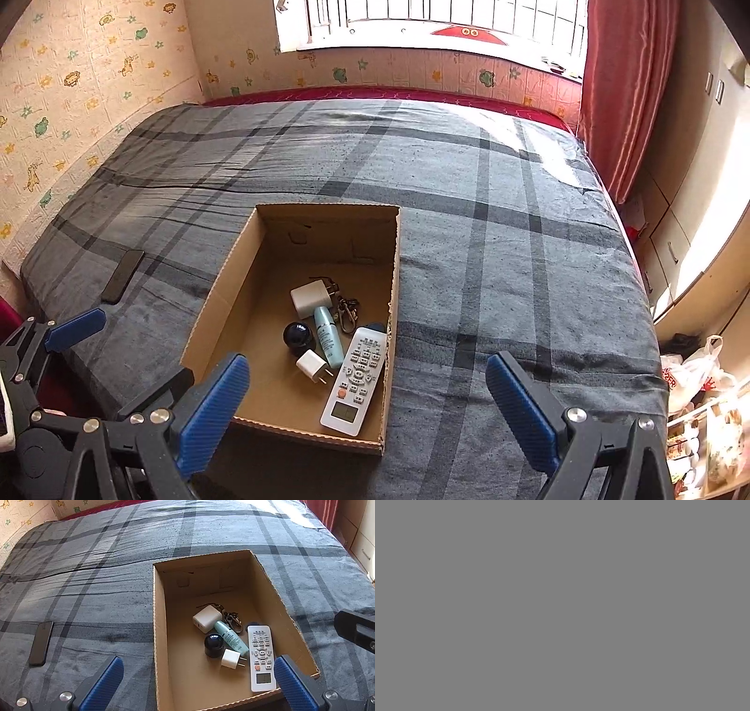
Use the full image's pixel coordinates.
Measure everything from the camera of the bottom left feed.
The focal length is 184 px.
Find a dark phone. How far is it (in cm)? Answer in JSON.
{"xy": [41, 642], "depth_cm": 37.7}
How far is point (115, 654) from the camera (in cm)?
36.0
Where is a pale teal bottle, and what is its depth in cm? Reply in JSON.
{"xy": [231, 639], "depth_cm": 34.0}
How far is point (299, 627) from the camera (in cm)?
36.5
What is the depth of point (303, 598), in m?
0.415
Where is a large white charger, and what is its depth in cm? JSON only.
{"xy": [207, 618], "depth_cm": 37.1}
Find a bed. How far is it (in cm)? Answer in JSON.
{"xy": [111, 583], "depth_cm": 52.0}
